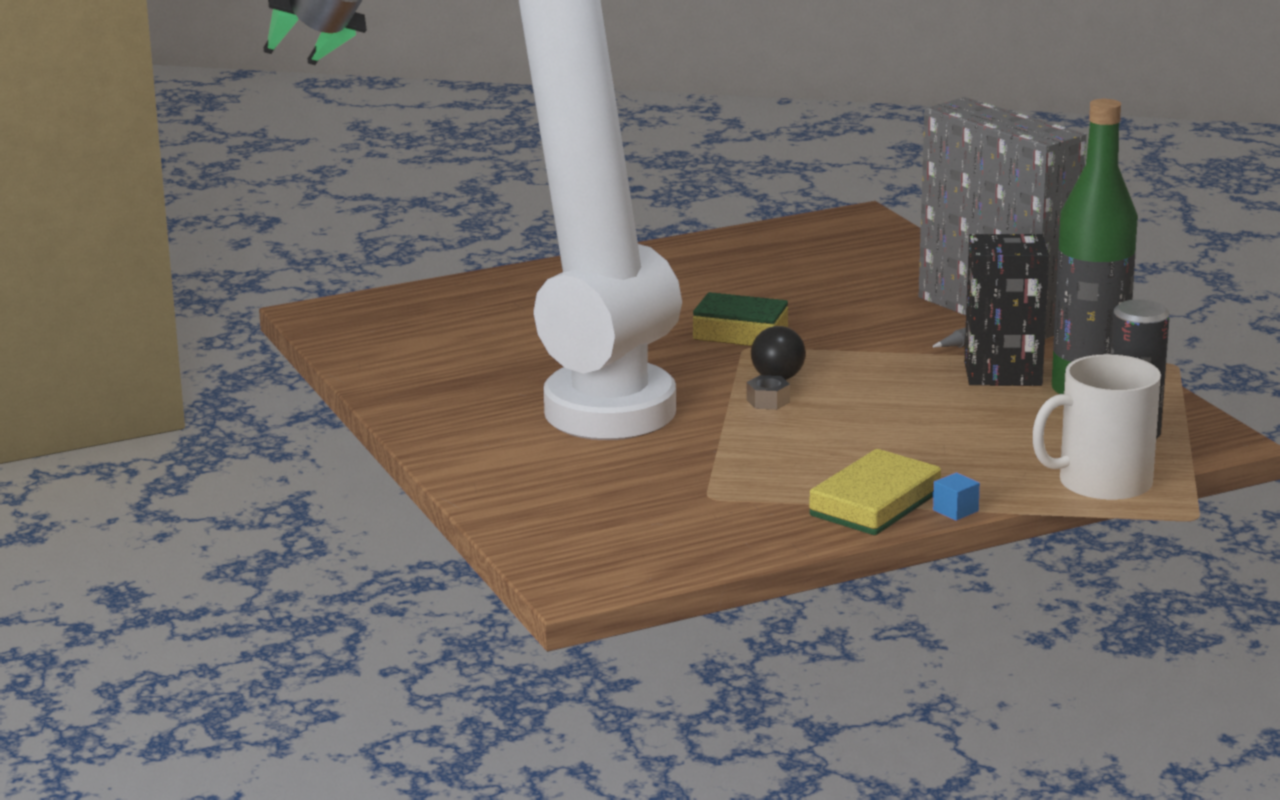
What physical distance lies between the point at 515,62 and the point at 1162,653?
297.7 centimetres

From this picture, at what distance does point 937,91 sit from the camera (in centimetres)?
612.8

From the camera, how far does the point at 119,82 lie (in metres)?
4.268

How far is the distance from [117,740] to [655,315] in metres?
1.348

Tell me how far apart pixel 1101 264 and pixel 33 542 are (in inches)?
82.87

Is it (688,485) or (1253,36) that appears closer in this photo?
(688,485)

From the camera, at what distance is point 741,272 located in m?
3.032

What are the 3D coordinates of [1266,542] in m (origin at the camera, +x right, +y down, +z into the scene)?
(0.963, 0.219, 4.100)

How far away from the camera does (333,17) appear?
2.705m

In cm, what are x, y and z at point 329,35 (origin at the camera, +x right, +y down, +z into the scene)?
(-32.1, -37.7, 275.8)

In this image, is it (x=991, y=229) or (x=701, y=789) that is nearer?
(x=991, y=229)

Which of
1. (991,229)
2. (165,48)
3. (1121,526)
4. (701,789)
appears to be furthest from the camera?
(165,48)

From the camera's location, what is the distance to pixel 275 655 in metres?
3.817

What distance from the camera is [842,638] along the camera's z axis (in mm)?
3840

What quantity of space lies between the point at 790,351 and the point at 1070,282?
290 mm

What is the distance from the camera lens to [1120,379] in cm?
251.9

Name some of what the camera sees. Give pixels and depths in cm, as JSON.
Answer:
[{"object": "box", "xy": [1006, 309], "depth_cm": 269.1}, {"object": "nut", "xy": [768, 392], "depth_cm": 267.2}]

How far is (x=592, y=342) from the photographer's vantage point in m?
2.582
